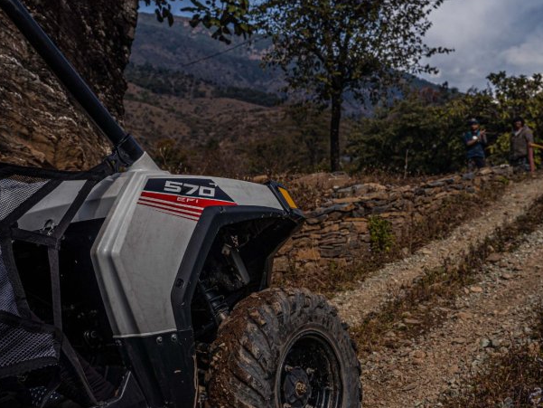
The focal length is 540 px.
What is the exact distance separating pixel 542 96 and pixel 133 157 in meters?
18.8

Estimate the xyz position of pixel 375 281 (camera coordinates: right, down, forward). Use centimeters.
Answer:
(140, 104, 719)

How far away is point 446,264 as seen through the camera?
276 inches

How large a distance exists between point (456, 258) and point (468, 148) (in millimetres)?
8064

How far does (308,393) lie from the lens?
2753mm

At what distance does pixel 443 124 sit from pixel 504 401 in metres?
17.6

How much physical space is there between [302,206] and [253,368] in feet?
22.3

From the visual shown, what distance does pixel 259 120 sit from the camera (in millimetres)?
62538

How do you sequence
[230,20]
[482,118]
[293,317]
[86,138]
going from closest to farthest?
[293,317] → [86,138] → [230,20] → [482,118]

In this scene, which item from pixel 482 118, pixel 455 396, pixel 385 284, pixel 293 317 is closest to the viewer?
pixel 293 317

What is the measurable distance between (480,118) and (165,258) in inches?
748

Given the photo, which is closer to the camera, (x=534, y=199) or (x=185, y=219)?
(x=185, y=219)

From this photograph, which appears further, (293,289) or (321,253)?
(321,253)

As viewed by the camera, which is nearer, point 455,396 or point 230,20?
point 455,396

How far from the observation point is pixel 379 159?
2138 cm

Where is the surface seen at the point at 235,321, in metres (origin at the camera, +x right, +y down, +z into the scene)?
(-0.16, 0.53, 2.43)

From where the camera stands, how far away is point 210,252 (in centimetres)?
273

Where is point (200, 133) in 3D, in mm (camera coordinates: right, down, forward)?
(-8652, -8589, 66716)

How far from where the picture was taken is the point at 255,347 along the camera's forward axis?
7.72ft

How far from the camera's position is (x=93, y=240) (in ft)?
7.05

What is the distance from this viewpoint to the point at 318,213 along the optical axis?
859 centimetres

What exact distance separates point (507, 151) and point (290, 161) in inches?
452

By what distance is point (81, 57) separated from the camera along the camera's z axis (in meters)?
6.59
